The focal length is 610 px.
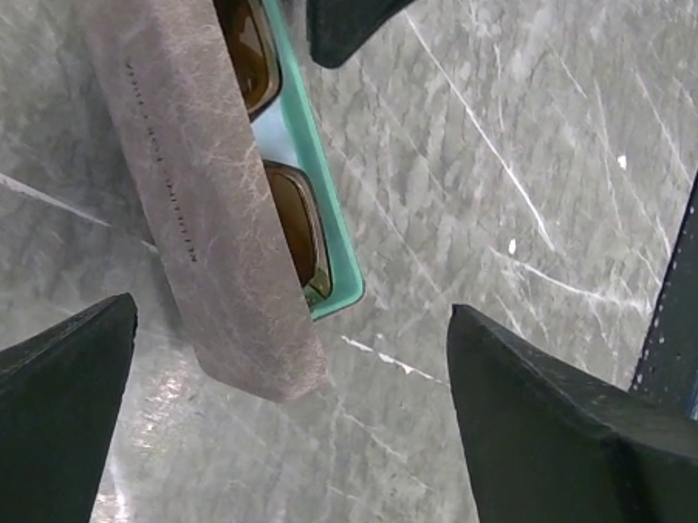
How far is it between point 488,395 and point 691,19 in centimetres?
40.9

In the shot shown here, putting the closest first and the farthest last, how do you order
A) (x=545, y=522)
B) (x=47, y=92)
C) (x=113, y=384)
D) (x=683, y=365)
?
(x=545, y=522) < (x=113, y=384) < (x=47, y=92) < (x=683, y=365)

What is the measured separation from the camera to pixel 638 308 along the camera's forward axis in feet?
1.309

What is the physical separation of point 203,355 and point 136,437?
0.057m

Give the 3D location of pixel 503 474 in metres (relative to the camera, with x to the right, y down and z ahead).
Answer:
(0.027, 0.037, 0.107)

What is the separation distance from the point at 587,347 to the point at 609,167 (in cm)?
11.1

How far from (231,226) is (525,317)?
227 millimetres

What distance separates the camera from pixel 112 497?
23.6cm

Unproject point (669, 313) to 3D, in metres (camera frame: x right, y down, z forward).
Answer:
(0.212, 0.034, 0.414)

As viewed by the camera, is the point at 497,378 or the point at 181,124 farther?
the point at 181,124

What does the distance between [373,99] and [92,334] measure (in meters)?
0.204

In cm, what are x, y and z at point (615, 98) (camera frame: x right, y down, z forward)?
(16.4, -10.1, 37.9)

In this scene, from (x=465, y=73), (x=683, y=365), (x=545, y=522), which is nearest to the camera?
(x=545, y=522)

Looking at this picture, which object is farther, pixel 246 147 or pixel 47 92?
pixel 47 92

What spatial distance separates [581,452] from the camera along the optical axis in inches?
3.04

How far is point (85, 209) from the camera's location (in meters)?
0.226

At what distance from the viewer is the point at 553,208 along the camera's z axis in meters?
0.355

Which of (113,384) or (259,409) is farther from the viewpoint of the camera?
(259,409)

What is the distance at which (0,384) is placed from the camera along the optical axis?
88 mm

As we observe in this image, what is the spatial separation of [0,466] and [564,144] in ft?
1.108

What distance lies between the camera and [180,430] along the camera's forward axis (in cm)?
24.9

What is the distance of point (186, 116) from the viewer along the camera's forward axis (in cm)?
16.3

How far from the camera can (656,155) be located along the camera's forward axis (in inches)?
15.82
